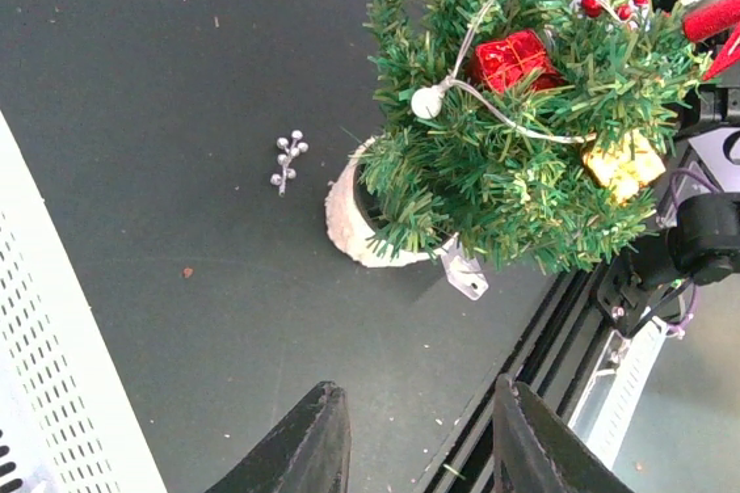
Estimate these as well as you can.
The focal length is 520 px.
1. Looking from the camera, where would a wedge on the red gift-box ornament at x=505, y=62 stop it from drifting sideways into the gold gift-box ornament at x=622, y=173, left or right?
right
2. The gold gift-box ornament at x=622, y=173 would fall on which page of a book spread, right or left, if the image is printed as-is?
right
